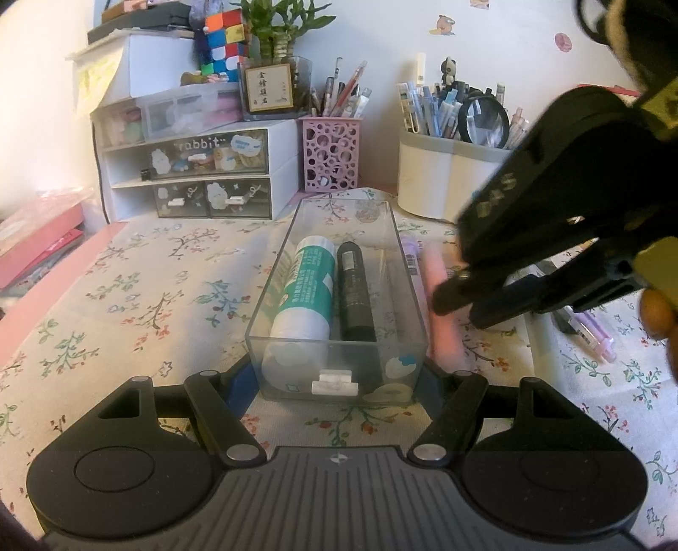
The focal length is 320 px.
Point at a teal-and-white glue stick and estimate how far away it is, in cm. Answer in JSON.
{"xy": [293, 362], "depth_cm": 12.5}
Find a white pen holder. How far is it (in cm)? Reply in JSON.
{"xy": [441, 173], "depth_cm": 28.5}
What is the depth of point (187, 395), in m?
0.08
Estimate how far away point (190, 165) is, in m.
0.28
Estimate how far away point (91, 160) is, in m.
0.41
